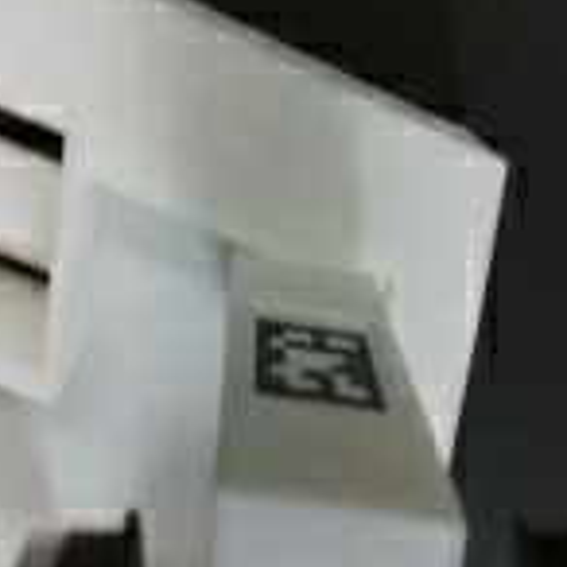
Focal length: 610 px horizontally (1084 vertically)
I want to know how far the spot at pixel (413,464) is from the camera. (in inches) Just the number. 3.3
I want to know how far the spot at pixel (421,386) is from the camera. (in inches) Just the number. 5.6
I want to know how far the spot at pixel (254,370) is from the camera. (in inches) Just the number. 3.8
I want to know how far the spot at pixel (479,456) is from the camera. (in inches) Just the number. 7.0
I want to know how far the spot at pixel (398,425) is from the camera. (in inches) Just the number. 3.6
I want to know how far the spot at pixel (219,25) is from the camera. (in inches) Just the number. 5.1
